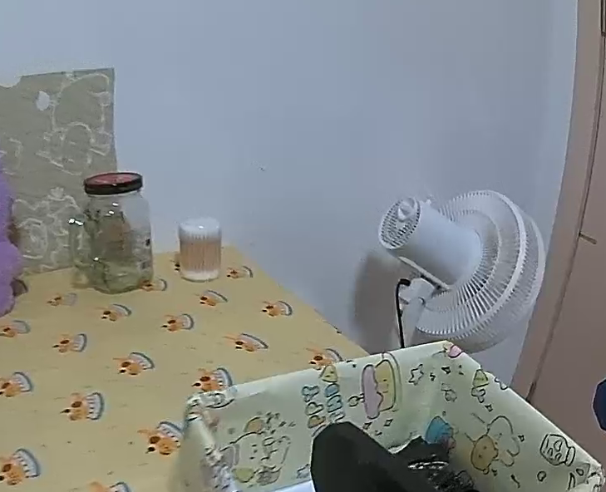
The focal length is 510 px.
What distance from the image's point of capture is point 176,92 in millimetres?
687

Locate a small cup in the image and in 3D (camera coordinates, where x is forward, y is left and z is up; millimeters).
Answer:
(199, 248), at (645, 131, -3)

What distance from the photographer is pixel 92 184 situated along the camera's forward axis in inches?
22.20

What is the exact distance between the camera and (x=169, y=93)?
68.1 centimetres

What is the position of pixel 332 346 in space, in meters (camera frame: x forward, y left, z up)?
(0.522, -0.031, -0.103)

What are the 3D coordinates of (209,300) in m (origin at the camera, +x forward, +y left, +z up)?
(0.602, 0.111, -0.064)

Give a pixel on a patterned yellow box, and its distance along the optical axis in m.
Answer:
(519,418), 0.283 m

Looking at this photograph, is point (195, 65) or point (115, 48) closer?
point (115, 48)

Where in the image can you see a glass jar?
(111, 243)

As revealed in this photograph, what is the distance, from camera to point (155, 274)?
0.663 m

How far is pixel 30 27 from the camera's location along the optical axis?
550mm

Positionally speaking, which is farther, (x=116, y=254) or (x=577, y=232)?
(x=577, y=232)

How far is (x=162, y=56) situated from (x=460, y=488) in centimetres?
62.5

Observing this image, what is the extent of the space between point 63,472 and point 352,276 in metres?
0.709

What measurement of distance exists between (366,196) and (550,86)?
0.612 metres

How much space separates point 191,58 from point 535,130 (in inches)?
32.49

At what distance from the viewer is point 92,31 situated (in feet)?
1.960

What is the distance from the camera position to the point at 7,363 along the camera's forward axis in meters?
0.433

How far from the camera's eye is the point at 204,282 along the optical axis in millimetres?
648

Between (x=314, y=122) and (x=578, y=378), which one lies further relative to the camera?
(x=578, y=378)
